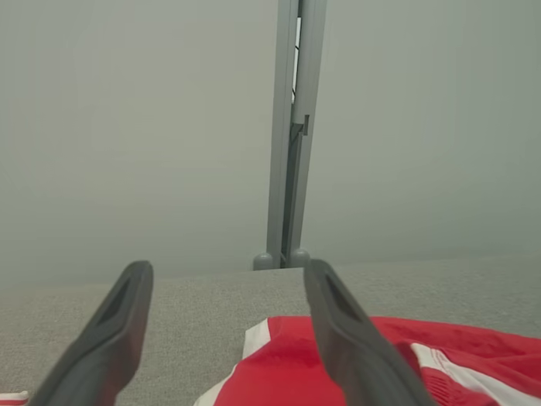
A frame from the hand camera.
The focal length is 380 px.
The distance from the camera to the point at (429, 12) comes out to 66 cm.
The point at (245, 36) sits 61 cm from the camera.
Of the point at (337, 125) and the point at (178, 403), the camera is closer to the point at (178, 403).
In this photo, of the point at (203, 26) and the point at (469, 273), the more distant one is the point at (203, 26).
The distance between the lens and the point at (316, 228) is 78 cm.
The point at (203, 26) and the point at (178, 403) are 54 cm apart.
